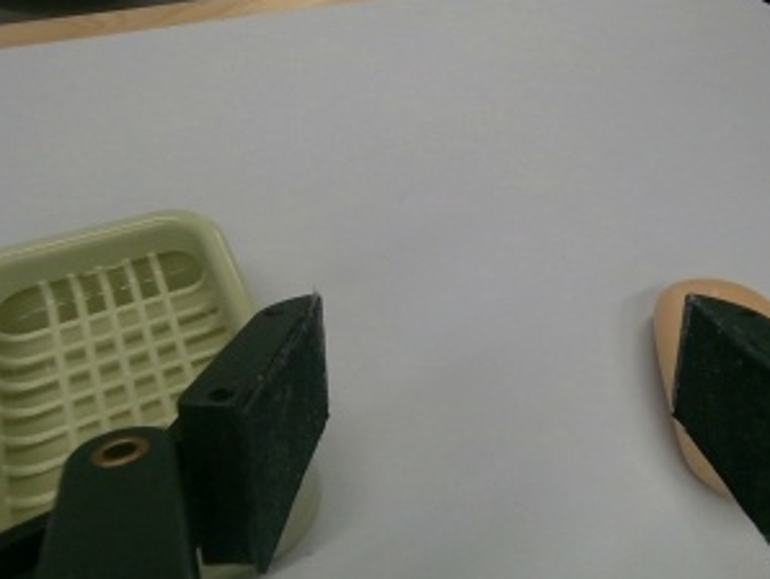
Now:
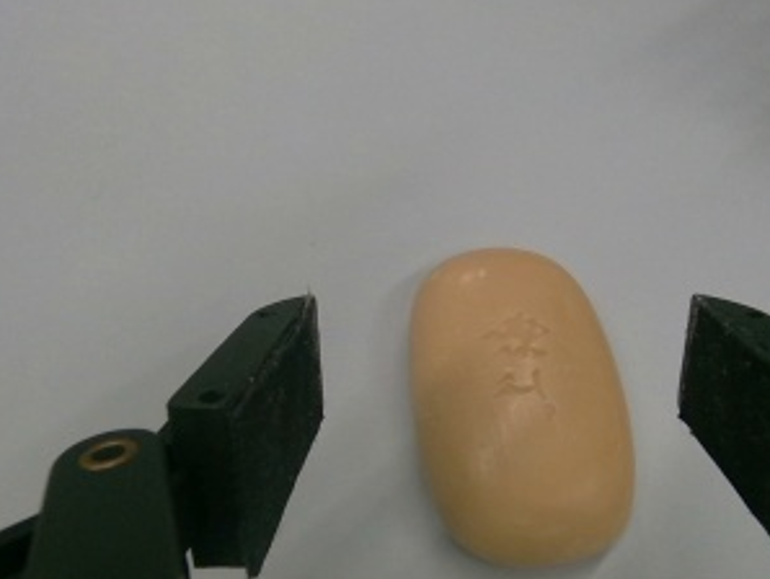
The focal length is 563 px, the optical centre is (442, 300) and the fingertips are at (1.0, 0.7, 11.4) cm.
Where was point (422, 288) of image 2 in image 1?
[659, 300]
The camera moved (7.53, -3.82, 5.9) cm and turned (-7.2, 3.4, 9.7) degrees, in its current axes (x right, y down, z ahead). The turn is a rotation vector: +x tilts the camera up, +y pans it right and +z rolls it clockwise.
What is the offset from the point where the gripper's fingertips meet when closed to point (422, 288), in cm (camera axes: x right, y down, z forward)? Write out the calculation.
Match in image 1: (659, 300)
Lens distortion: small
With the camera's turn undone = (659, 300) rotated by (7.2, -3.4, -9.7) degrees = (615, 196)
Shift in x = 615 - 422 = 193 px
Pixels from centre = 615 - 442 = 173 px
Depth = (focal length * move right - pixels from centre * move ahead) / shift = (563 * 7.53 - 173 * 5.9) / 193 = (4239.39 - 1020.7) / 193 = 3218.69 / 193 = 16.7 cm
Right of the camera = (x - centre x) * depth / focal length = (422 - 442) * 16.7 / 563 = -0.6 cm
Down from the camera = (y - centre y) * depth / focal length = (288 - 300) * 16.7 / 563 = -0.4 cm
From the fingertips = (right, down, depth) - fingertips = (-0.6, -0.4, 16.7) - (1.0, 0.7, 11.4) = (-1.6, -1.1, 5.3) cm
Between the fingers? no
